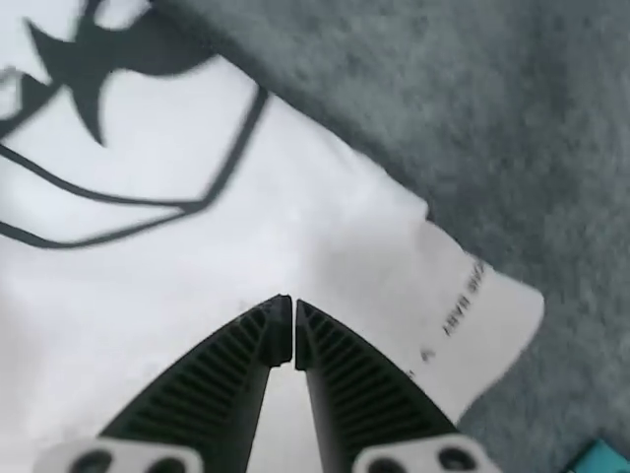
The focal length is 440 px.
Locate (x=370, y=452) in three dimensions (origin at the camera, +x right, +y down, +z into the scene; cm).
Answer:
(0.8, 3.7, 7.6)

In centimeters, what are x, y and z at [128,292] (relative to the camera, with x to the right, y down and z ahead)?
(-6.5, 1.8, 14.8)

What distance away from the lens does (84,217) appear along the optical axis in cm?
14.0

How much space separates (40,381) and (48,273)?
39 mm

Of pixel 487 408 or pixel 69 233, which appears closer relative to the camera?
pixel 69 233

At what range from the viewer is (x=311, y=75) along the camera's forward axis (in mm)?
141

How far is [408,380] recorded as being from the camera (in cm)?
9.5

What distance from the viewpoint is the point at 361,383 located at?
0.312ft

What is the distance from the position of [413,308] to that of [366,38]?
3.73 inches

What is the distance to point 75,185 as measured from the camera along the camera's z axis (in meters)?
0.138

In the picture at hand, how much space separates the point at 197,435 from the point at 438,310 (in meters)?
0.109

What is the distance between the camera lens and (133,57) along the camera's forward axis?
132 millimetres

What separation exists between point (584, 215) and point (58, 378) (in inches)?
7.73

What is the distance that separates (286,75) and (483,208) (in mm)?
83

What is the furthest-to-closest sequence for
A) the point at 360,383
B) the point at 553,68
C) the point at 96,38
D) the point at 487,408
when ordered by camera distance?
the point at 487,408 > the point at 553,68 > the point at 96,38 > the point at 360,383

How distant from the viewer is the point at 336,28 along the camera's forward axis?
13.9 centimetres

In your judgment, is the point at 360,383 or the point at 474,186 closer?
the point at 360,383

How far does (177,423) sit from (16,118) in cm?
10.6

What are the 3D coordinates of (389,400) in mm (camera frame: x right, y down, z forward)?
(13, 33, 90)

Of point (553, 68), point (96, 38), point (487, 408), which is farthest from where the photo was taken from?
point (487, 408)

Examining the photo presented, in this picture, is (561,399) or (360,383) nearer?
(360,383)

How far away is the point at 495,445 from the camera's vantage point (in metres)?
0.185

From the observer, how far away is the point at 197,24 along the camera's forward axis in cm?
13.3
